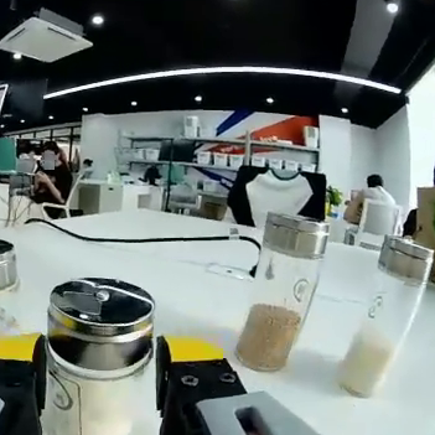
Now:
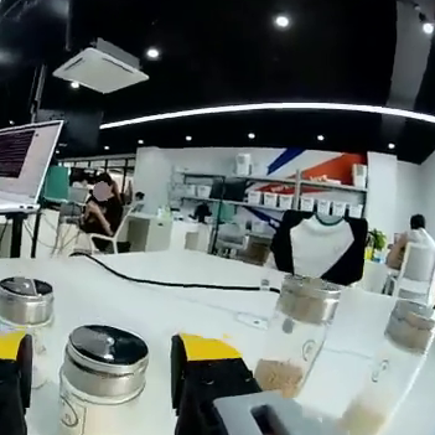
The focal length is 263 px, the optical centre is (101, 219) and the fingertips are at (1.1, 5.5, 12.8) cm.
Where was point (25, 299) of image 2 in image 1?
out of view
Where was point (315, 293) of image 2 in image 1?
[303, 226]
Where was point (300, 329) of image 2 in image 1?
[291, 266]
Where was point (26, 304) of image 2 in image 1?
out of view
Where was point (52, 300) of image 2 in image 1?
[14, 259]
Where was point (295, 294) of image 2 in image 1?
[284, 227]
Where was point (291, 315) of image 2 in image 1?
[281, 251]
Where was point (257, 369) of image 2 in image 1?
[249, 319]
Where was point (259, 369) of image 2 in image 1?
[253, 316]
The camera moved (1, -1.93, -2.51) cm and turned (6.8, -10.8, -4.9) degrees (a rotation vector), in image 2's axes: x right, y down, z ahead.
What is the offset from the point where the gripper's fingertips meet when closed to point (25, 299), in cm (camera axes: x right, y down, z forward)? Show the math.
Match in image 1: out of view, so can't triangulate
Depth by eye ≈ 17.0 cm
Right of the camera ≈ -5.3 cm
Down from the camera ≈ 5.5 cm
Offset = (right, down, depth) − fingertips = (-5.3, 5.5, 17.0) − (1.1, 5.5, 12.8) = (-6.4, 0.0, 4.2) cm
Between the fingers? no
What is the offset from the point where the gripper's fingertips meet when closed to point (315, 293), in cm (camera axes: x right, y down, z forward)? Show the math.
Match in image 1: (303, 226)
Lens distortion: too large to triangulate
Depth by eye ≈ 13.2 cm
Right of the camera ≈ 14.9 cm
Down from the camera ≈ 5.2 cm
Offset = (right, down, depth) − fingertips = (14.9, 5.2, 13.2) − (1.1, 5.5, 12.8) = (13.8, -0.3, 0.4) cm
Between the fingers? no
